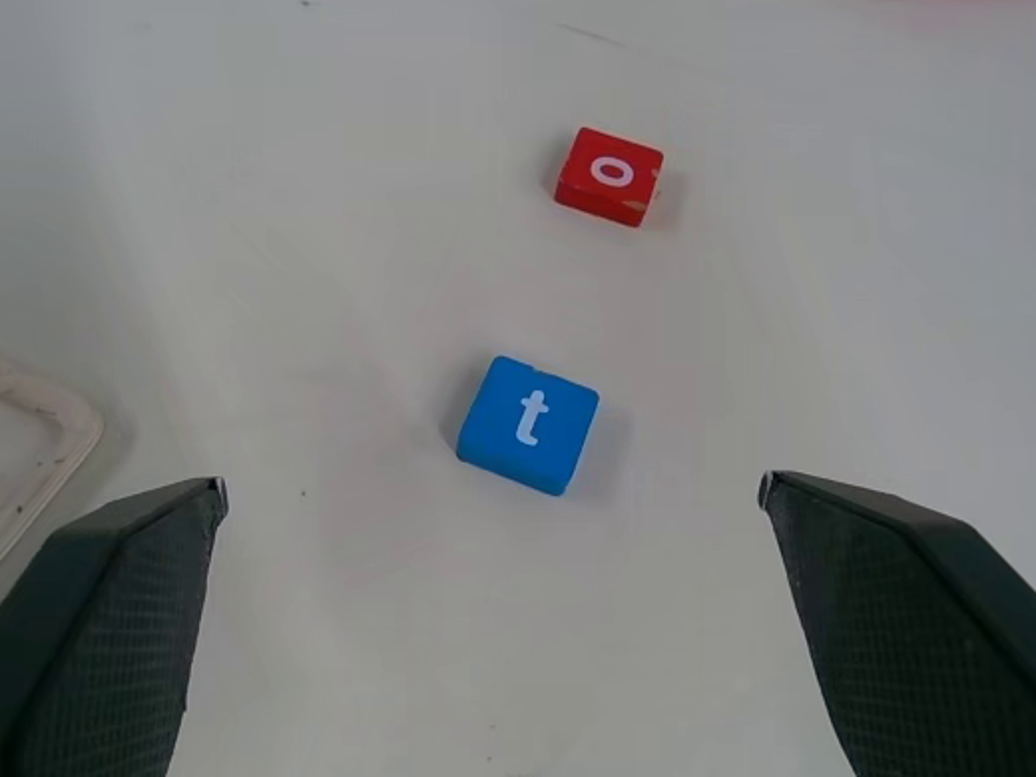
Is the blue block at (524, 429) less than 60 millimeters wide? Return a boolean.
True

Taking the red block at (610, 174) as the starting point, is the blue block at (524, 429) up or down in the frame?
Down

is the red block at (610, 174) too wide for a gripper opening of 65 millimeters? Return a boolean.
False

